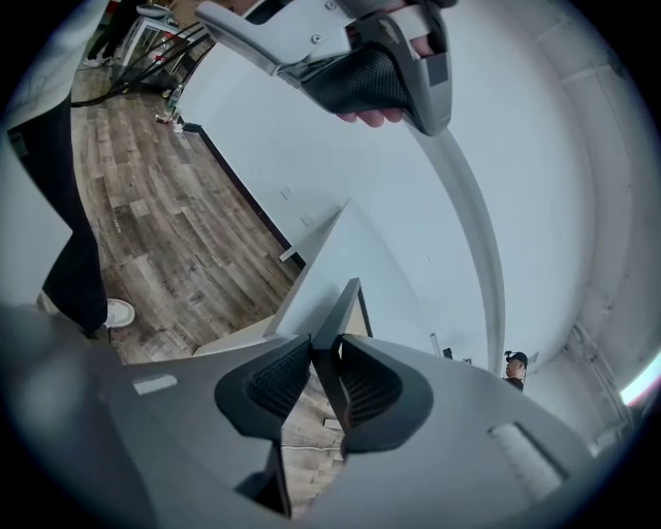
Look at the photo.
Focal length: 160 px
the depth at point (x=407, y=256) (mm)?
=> 1092
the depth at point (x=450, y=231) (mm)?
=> 934
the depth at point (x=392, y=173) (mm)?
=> 878
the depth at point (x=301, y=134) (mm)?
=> 886
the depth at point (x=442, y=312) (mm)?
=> 1214
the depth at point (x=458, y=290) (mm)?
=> 1094
